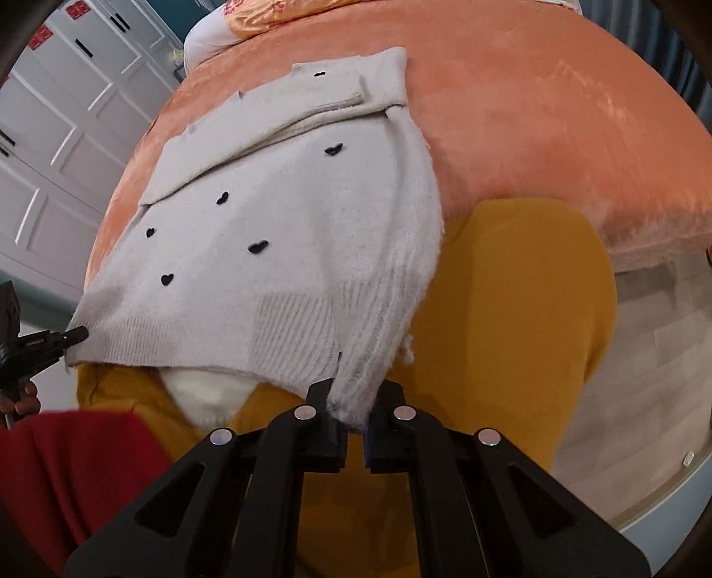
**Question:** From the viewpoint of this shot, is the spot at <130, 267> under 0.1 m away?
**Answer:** No.

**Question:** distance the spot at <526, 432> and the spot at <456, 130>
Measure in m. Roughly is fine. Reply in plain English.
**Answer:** They're about 0.29 m apart.

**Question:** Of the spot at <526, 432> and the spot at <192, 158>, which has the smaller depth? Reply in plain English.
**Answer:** Should be the spot at <526, 432>.

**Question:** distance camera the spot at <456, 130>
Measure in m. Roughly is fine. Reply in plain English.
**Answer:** It's roughly 0.24 m from the lens.

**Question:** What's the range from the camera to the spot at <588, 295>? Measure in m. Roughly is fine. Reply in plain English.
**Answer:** It's roughly 0.15 m from the lens.

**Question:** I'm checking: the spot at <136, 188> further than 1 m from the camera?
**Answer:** No.

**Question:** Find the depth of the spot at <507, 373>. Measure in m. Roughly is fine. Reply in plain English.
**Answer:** Its depth is about 0.16 m.

